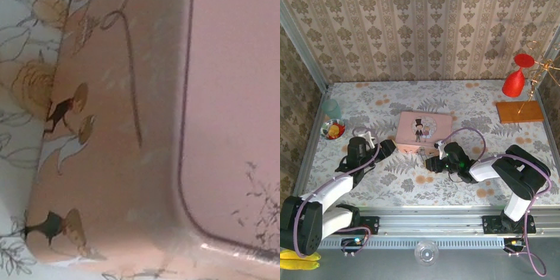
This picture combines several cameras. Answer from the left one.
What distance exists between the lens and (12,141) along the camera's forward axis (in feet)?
0.63

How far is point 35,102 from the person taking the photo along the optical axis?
20.1 cm

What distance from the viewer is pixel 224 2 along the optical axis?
0.522 feet

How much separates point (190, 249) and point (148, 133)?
0.117 feet

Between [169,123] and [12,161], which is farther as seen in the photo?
[12,161]

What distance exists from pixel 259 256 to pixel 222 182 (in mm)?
26

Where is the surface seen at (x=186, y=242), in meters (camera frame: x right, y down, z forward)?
(0.013, 0.027, 0.123)

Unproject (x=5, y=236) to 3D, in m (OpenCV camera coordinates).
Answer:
(-0.049, 0.036, 0.179)

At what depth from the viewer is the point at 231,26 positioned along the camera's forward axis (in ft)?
0.52

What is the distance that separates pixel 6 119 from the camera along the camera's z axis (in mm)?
191

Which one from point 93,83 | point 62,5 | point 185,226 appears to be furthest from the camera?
point 62,5

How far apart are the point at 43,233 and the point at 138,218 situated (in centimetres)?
5.6

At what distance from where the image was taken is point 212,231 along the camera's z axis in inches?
4.96

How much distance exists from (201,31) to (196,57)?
11mm

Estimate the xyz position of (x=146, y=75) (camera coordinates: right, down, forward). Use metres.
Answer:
(0.002, -0.020, 0.148)

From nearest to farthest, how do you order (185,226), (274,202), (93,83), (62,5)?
1. (185,226)
2. (274,202)
3. (93,83)
4. (62,5)

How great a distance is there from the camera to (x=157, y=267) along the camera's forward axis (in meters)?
0.16

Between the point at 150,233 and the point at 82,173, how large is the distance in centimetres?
4.3

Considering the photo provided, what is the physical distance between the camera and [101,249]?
0.15 m

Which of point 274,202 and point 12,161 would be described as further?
point 12,161

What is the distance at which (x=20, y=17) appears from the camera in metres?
0.21

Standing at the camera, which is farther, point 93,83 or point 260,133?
point 93,83

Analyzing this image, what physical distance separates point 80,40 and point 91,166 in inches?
2.60
